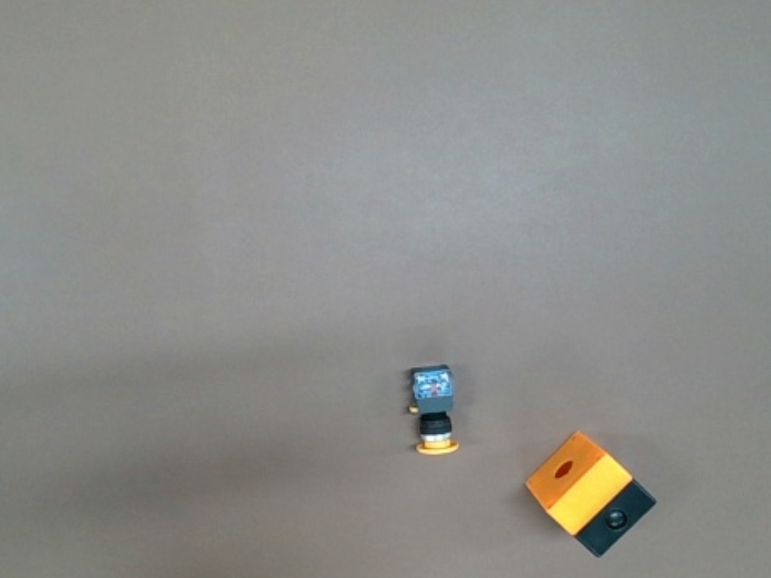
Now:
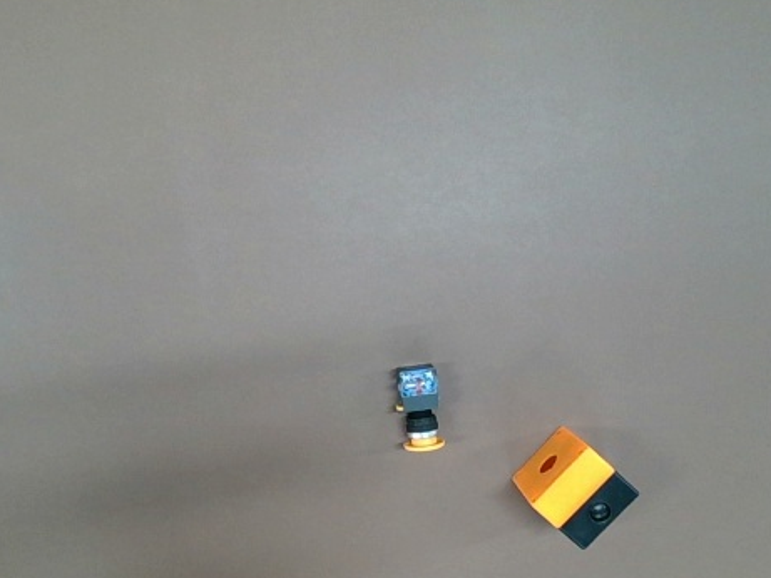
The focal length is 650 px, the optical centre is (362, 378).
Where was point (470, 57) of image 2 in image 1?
[494, 53]
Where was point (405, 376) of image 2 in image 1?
[420, 377]
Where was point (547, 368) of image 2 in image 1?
[564, 371]
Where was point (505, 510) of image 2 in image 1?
[519, 515]
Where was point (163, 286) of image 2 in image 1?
[174, 280]
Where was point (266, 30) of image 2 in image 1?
[286, 21]
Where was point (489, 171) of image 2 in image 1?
[510, 169]
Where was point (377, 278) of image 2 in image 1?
[393, 276]
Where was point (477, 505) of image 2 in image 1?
[489, 509]
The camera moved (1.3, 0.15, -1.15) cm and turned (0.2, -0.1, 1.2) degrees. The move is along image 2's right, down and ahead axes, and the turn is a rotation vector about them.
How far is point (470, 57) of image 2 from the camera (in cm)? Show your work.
Match in image 1: (494, 53)
Lens distortion: small
With the camera's turn undone = (494, 53) rotated by (-0.2, 0.1, -1.2) degrees = (488, 53)
Shift in x = 488 − 470 = 18 px
Pixels from centre = 488 − 362 = 126 px
Depth = (focal length × move right − pixels from centre × move ahead) ÷ shift = (650 × 1.3 − 126 × (-1.15)) ÷ 18 = (845 − (-144.9)) ÷ 18 = 989.9 ÷ 18 = 55.0 cm
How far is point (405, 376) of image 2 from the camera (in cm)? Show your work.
Match in image 1: (420, 377)
Lens distortion: small
With the camera's turn undone = (420, 377) rotated by (-0.2, 0.1, -1.2) degrees = (421, 378)
Shift in x = 421 − 405 = 16 px
Pixels from centre = 421 − 362 = 59 px
Depth = (focal length × move right − pixels from centre × move ahead) ÷ shift = (650 × 1.3 − 59 × (-1.15)) ÷ 16 = (845 − (-67.85)) ÷ 16 = 912.85 ÷ 16 = 57.1 cm
